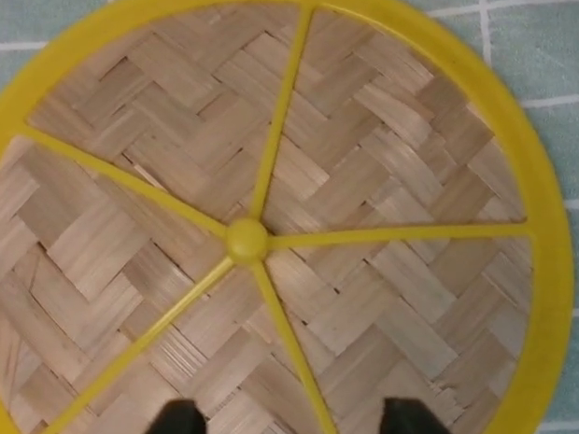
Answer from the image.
The extra depth of the spot at 5,54 over the spot at 472,414 is 5.4 cm.
The image puts the spot at 172,201 at a depth of 27.8 cm.
Looking through the camera, the spot at 349,401 is about 26.7 cm away.
The segment joining the spot at 349,401 and the spot at 172,201 has a length of 8.7 cm.
The spot at 5,54 and the spot at 501,236 are 19.8 cm apart.
The spot at 438,212 lies at roughly 28.5 cm from the camera.
